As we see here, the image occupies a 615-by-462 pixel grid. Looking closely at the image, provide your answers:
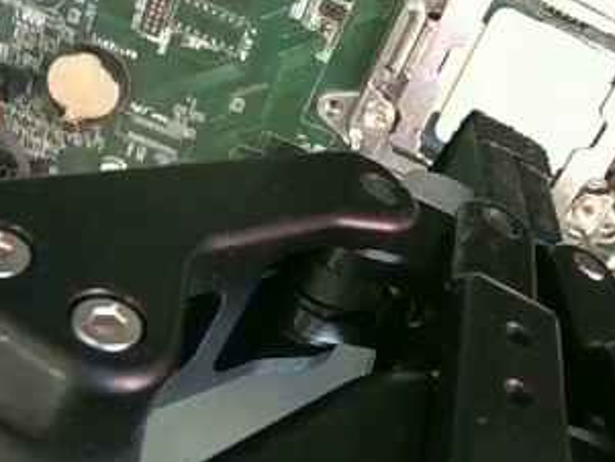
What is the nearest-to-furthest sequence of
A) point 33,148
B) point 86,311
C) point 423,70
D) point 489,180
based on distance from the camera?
1. point 86,311
2. point 489,180
3. point 423,70
4. point 33,148

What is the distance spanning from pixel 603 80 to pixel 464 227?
4.79 inches

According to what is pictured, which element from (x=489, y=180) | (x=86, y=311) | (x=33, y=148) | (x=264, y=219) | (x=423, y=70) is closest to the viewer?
(x=86, y=311)

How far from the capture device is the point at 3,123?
0.843 feet

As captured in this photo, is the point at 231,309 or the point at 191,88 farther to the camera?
the point at 191,88

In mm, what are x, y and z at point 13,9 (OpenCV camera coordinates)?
(-81, -62, 240)

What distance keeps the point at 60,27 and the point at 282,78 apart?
0.209ft

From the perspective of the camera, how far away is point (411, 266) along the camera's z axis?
113 mm

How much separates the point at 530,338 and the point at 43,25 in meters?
0.192

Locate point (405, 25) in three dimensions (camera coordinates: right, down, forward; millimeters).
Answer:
(27, -57, 220)

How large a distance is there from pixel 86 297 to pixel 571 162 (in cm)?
18.4

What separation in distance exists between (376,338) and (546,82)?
5.13 inches

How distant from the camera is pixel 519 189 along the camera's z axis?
14.4 cm

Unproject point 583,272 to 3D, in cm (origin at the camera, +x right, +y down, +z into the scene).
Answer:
(4.4, 0.7, 12.4)

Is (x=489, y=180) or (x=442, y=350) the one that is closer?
(x=442, y=350)

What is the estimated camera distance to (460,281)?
100 mm

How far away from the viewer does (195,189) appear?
0.098 m

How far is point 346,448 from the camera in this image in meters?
0.078

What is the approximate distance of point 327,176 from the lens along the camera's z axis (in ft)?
0.366

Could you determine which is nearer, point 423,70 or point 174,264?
point 174,264

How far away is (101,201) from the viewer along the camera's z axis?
0.090m

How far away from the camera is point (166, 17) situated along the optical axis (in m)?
0.235

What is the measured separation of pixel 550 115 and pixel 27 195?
17.3 centimetres
